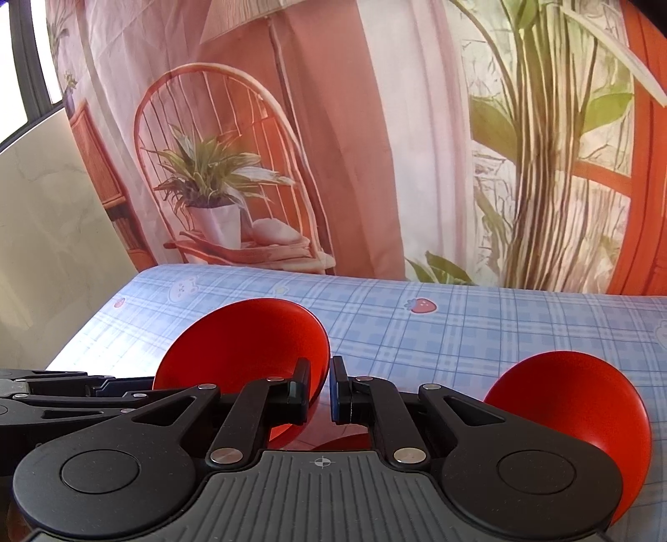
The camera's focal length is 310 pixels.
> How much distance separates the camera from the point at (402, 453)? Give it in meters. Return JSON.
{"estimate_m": 0.057}
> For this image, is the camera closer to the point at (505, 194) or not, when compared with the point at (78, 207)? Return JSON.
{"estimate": true}
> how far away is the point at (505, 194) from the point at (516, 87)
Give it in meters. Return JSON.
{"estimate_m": 0.120}
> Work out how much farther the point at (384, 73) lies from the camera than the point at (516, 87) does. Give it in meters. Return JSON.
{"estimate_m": 0.057}
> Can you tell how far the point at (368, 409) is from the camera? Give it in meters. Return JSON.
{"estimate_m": 0.089}
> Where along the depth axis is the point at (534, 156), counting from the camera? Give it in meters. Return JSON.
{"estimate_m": 0.242}
